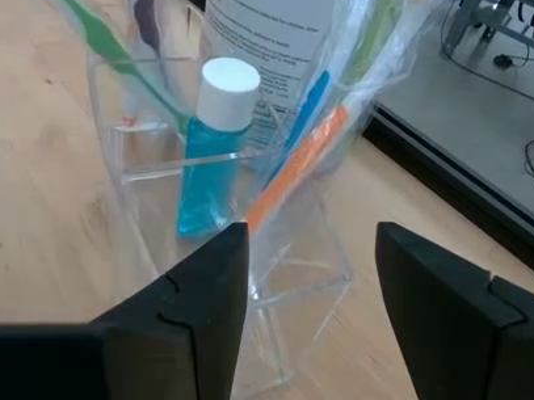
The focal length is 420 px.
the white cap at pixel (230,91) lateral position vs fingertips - Left: 0.026 m
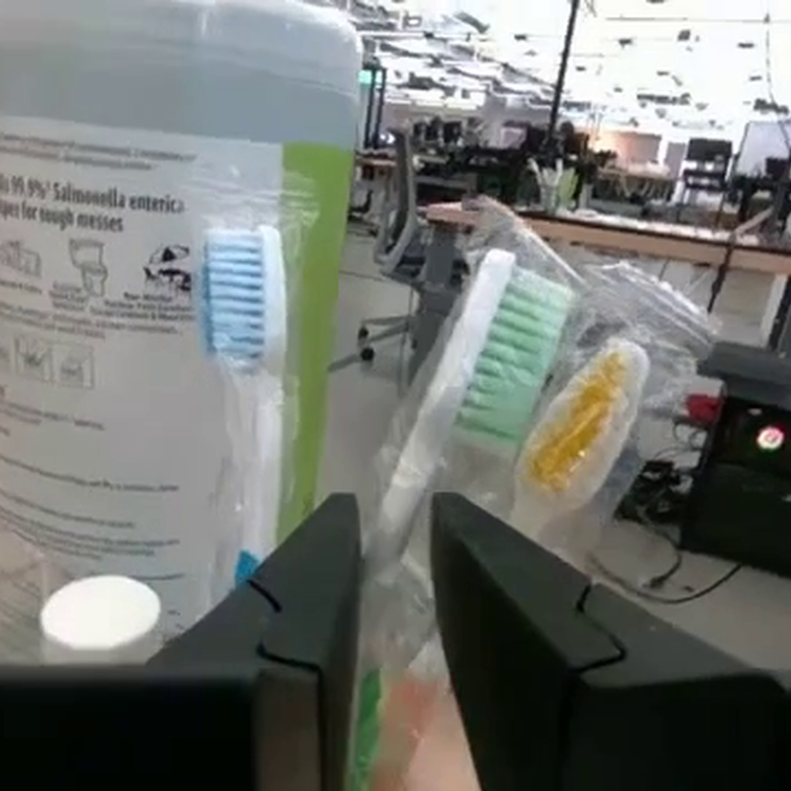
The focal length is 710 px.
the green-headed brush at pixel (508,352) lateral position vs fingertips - Right: 0.017 m
